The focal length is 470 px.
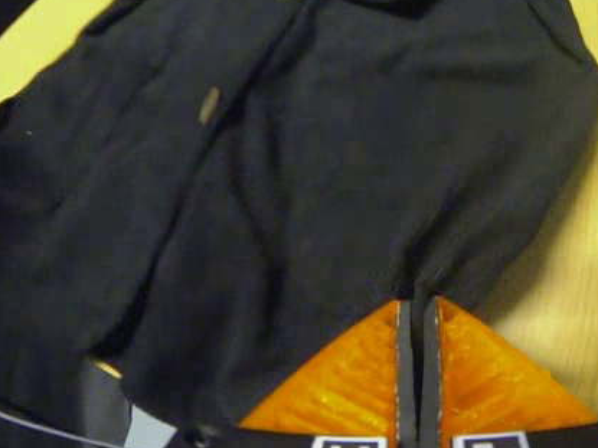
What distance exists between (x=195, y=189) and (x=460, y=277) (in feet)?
0.397

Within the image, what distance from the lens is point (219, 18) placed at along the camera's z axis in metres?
0.297

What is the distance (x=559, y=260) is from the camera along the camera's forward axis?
154mm

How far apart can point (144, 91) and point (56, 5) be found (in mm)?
293

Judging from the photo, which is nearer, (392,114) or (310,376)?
(310,376)

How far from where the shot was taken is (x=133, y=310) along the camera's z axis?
19.5cm

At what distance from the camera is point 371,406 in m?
0.096

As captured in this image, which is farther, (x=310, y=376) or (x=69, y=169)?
(x=69, y=169)

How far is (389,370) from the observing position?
110 mm

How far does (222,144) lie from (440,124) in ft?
0.334

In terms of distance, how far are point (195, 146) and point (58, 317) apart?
0.394 feet

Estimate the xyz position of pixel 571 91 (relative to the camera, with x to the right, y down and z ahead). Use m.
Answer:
(0.122, -0.066, 0.180)

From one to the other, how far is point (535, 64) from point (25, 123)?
331mm

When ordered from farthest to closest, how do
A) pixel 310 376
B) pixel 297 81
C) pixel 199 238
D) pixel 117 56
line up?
pixel 117 56
pixel 297 81
pixel 199 238
pixel 310 376

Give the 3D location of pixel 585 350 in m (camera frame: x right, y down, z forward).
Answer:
(0.094, 0.054, 0.136)

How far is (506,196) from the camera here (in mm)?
166

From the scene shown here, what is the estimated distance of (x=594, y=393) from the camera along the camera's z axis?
12.8cm

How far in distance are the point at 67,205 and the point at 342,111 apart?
6.22 inches

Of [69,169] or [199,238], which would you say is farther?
[69,169]

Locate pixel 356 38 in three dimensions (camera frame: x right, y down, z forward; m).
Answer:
(0.030, -0.118, 0.247)

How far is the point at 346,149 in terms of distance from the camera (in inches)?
8.29

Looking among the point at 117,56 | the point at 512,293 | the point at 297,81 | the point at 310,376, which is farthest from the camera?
the point at 117,56

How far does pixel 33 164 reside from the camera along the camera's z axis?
0.882 feet
